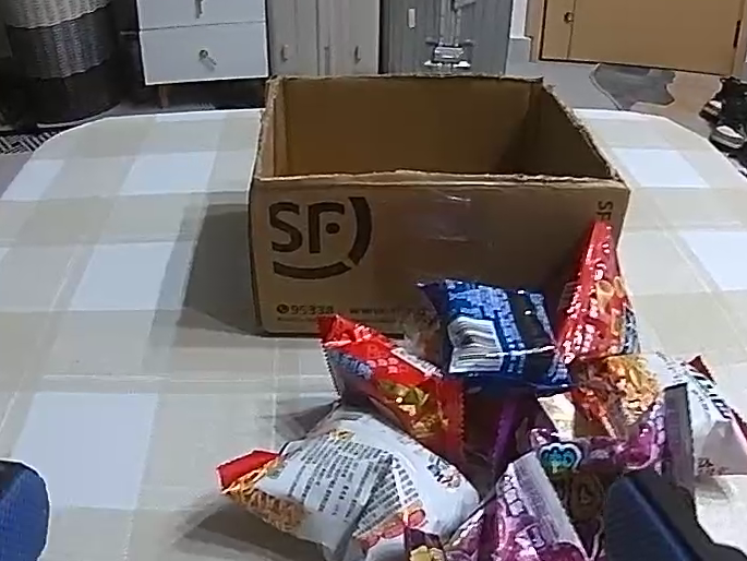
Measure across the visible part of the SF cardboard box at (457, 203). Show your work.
Real size ≈ 21.7 cm
Edges: (250, 206), (627, 201)
Size in the image = sqrt((627 - 250)^2 + (206 - 201)^2) = 377 px
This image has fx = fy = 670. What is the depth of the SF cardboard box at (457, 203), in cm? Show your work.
Distance = focal length * real size / size in the image = 670 * 21.7 / 377 = 38.6 cm
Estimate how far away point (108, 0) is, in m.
1.97
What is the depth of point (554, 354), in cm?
29.5
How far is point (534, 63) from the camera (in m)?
2.45
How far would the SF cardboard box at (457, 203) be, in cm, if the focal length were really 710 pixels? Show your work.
Distance = focal length * real size / size in the image = 710 * 21.7 / 377 = 40.9 cm
